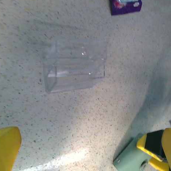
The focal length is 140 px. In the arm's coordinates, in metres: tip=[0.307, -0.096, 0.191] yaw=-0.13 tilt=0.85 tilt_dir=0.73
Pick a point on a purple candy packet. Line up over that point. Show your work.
Purple candy packet: at (125, 3)
Going straight down, the gripper lands at: (27, 114)
Error right in the image: about 0.223 m
Error up in the image: about 0.285 m
Image right, in the arm's axes = (cos(yaw), sin(yaw)) = (cos(-0.13), sin(-0.13)) = (0.992, -0.130)
Image up, in the arm's axes = (-sin(yaw), cos(yaw)) = (0.130, 0.992)
Move = error right * image right + error up * image up = 0.223 * (0.992, -0.130) + 0.285 * (0.130, 0.992) = (0.258, 0.254) m
Target = tip + move = (0.307, -0.096) + (0.258, 0.254) = (0.565, 0.158) m
Length of the move = sqrt(0.258^2 + 0.254^2) = 0.362 m
Lined up before the move (within 0.02 m)? 0.362 >= 0.02, so no
